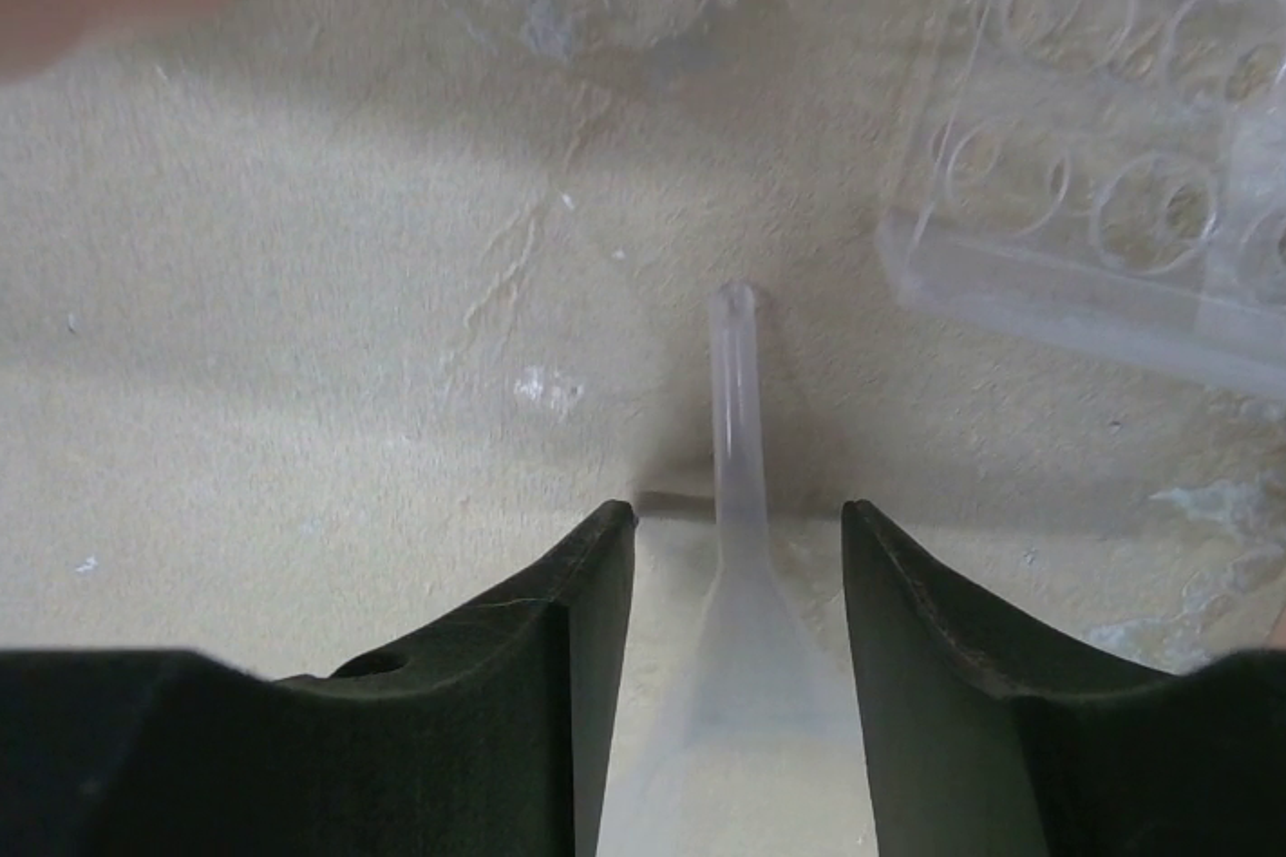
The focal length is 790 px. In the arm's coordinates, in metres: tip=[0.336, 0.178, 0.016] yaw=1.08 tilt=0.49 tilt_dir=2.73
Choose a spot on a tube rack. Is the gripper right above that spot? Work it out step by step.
Tube rack: pixel (1230, 261)
Going straight down, the gripper lands at: (738, 501)
Gap right in the picture ≈ 0.082 m
Gap up in the picture ≈ 0.048 m
Picture right, in the arm's axes = (cos(yaw), sin(yaw)) = (cos(1.08), sin(1.08)) = (0.471, 0.882)
Picture up, in the arm's axes = (-sin(yaw), cos(yaw)) = (-0.882, 0.471)
Move = gap right × picture right + gap up × picture up = 0.082 × (0.471, 0.882) + 0.048 × (-0.882, 0.471) = (-0.004, 0.095) m
New position = tip + move = (0.336, 0.178) + (-0.004, 0.095) = (0.332, 0.273) m
Length of the move = √((-0.004)² + 0.095²) = 0.095 m
Lined up (within 0.02 m)? 0.095 ≥ 0.02, so no
